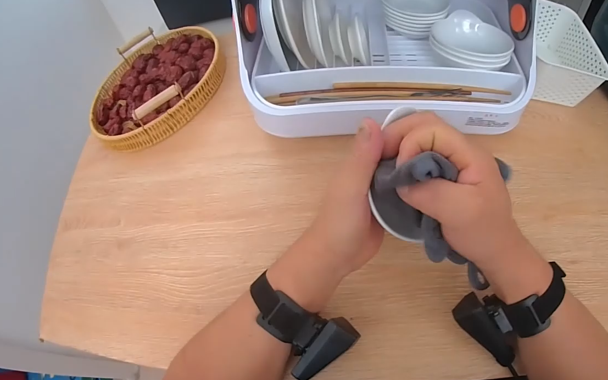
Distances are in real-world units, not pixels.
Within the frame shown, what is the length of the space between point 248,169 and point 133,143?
214mm

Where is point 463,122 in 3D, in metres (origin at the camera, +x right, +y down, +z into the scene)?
(0.186, -0.088, 0.368)

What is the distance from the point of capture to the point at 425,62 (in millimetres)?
440

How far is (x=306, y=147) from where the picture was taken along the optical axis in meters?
0.450

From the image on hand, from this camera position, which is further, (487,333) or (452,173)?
(487,333)

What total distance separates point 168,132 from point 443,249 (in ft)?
1.454

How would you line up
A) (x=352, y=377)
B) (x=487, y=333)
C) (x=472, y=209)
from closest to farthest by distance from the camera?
(x=472, y=209) → (x=487, y=333) → (x=352, y=377)

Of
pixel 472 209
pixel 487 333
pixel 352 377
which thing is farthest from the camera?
pixel 352 377

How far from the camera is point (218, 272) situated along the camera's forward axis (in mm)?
385

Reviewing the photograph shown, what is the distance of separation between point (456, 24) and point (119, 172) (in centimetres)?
55.2

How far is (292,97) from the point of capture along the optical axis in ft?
1.383

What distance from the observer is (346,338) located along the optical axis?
275 millimetres

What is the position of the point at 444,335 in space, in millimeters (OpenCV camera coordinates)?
(140, 145, 296)

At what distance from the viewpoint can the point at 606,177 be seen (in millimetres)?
345

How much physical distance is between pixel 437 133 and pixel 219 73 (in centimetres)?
42.2

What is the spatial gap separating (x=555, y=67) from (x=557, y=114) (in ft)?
0.297

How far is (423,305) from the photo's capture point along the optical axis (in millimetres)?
316

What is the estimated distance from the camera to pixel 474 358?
27.8 centimetres

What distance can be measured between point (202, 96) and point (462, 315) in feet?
1.558

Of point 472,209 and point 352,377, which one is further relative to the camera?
point 352,377

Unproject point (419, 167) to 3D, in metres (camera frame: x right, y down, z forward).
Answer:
(0.074, -0.016, 0.209)

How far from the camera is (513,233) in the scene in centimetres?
21.6
